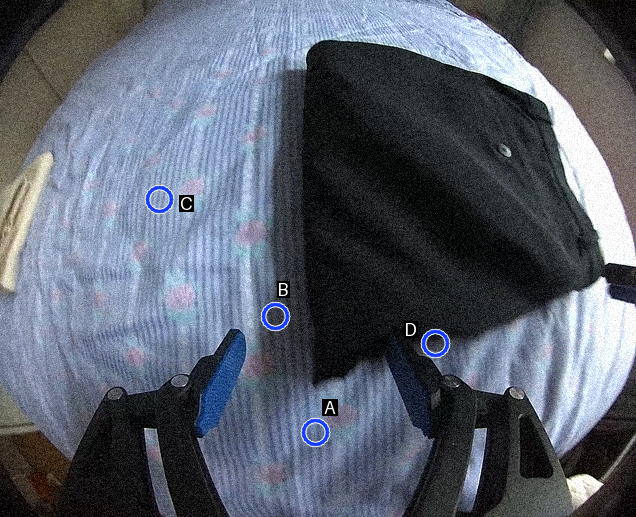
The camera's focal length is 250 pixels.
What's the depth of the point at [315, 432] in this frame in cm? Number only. 11.4
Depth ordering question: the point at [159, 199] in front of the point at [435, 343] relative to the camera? no
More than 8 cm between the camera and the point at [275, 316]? yes
